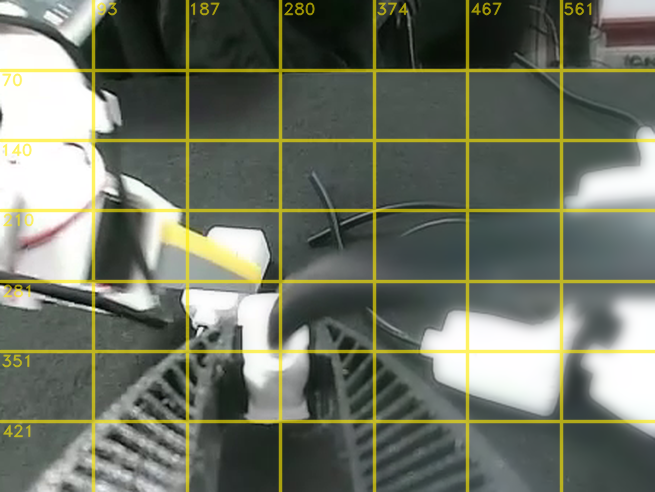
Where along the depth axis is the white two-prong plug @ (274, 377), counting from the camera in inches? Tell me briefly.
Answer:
Roughly 5 inches from the viewpoint.
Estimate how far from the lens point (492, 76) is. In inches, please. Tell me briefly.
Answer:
Roughly 16 inches from the viewpoint.
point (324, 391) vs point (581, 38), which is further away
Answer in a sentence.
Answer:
The farther one is point (581, 38).
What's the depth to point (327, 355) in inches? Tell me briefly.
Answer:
Looks like 5 inches.
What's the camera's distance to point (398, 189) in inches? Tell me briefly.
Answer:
About 14 inches from the camera.
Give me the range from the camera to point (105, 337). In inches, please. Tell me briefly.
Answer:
Approximately 13 inches.
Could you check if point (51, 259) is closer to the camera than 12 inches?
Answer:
yes
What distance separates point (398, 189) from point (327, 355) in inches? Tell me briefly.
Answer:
Close to 9 inches.
